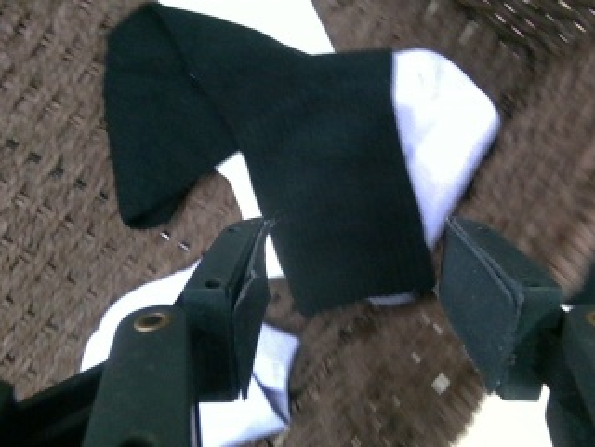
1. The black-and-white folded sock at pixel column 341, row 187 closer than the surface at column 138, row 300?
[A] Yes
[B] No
[A]
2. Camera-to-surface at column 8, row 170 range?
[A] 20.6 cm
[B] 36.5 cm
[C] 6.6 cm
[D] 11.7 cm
[A]
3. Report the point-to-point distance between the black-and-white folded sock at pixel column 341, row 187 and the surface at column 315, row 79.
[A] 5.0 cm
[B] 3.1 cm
[A]
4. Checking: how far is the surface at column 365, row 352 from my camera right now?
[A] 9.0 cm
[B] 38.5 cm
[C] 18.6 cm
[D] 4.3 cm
[C]
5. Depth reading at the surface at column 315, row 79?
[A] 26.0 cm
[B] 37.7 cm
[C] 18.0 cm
[C]
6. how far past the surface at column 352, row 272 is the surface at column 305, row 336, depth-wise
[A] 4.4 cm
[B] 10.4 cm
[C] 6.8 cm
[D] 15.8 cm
[A]
